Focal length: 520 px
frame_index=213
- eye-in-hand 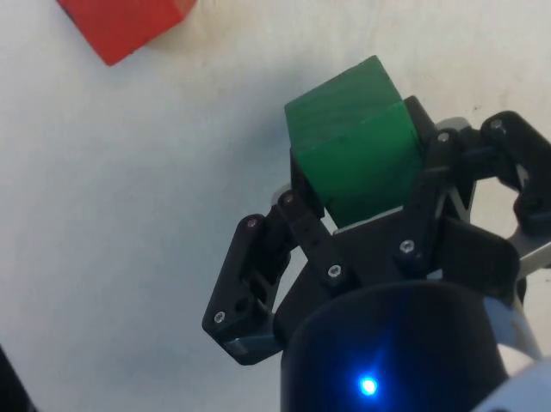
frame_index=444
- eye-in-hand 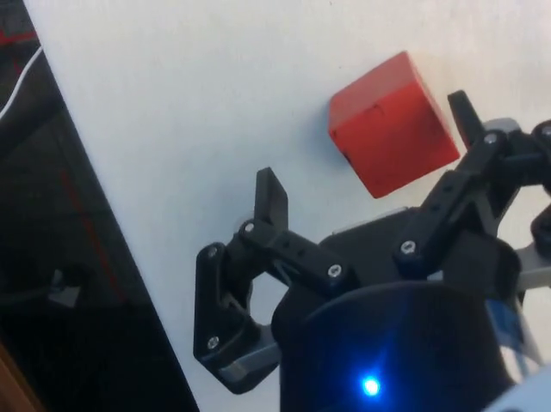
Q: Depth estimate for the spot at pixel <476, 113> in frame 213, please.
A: 332 mm.
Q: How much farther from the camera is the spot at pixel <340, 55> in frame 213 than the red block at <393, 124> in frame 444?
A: 58 mm.
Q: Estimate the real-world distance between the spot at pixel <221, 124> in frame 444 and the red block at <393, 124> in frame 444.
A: 113 mm.
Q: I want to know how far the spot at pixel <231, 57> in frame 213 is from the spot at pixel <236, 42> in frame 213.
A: 10 mm.
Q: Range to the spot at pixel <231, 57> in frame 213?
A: 314 mm.
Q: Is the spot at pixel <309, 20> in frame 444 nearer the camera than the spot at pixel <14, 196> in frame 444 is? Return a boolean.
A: True
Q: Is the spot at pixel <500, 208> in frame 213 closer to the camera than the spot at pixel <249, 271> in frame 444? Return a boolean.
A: False
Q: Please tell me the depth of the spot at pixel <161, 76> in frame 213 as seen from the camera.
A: 321 mm.
